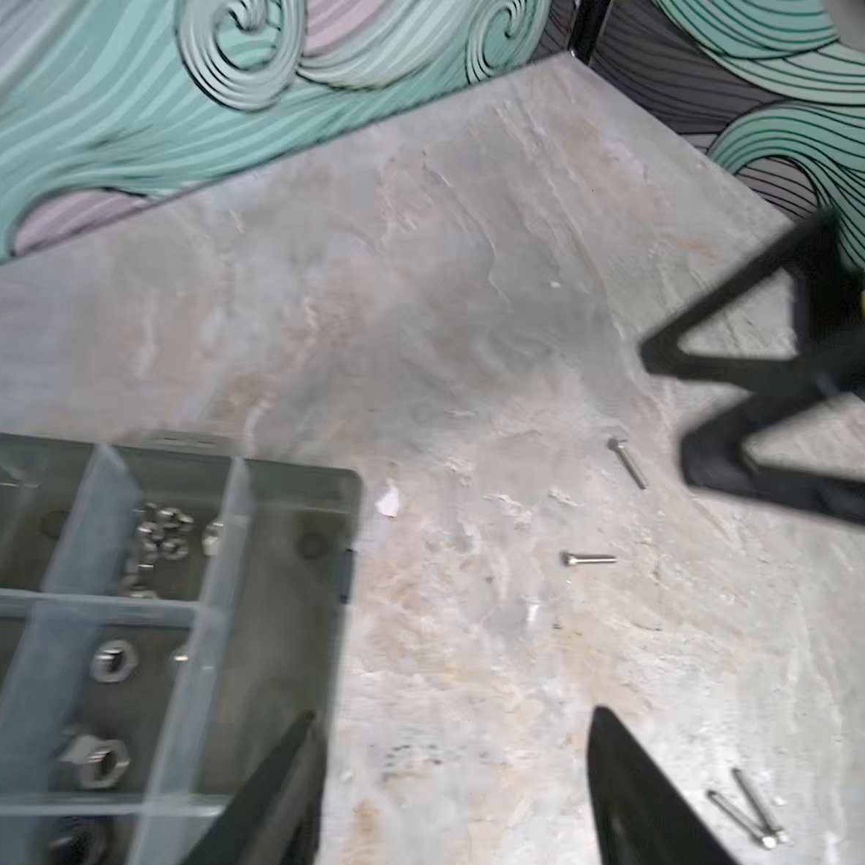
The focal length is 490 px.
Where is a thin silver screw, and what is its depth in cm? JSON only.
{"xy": [615, 444], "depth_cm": 36.3}
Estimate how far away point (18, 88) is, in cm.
31.9
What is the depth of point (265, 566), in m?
0.282
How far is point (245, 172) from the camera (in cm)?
43.9
